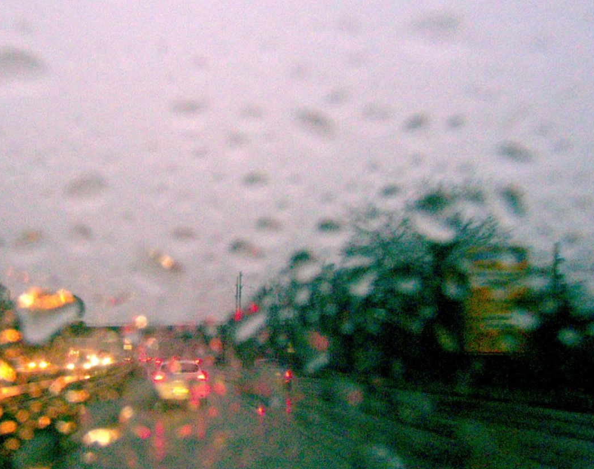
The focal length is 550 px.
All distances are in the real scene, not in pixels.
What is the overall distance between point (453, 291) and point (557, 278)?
356 cm

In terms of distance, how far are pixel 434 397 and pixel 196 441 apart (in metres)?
11.4

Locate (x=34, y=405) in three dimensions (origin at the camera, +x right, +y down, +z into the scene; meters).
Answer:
(-5.18, 3.24, 9.73)

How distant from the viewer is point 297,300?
51.0 metres

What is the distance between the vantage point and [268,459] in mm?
7754

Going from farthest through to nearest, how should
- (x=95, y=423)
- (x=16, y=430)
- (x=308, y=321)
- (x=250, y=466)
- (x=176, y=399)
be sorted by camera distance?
(x=308, y=321) → (x=176, y=399) → (x=95, y=423) → (x=16, y=430) → (x=250, y=466)

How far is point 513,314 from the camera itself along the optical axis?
23522 millimetres

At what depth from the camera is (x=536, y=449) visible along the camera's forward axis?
22183 millimetres

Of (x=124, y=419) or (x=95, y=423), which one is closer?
(x=95, y=423)

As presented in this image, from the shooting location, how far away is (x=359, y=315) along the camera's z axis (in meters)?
43.3

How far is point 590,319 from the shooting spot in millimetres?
22890

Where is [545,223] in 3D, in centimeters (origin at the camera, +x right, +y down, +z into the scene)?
(904, -14, 2376)

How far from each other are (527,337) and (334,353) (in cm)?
2808

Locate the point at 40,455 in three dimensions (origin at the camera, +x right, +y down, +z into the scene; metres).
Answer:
(-3.70, 3.09, 7.00)

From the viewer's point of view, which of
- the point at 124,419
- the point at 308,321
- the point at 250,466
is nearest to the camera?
the point at 250,466

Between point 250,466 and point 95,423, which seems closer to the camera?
point 250,466

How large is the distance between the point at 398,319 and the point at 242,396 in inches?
281

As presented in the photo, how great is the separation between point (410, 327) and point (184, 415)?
37.5ft

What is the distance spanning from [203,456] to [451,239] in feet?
44.7

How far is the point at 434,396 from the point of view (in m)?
22.9

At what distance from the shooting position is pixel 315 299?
51097 millimetres

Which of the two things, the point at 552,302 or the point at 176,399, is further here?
the point at 552,302

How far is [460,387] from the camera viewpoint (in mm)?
22903
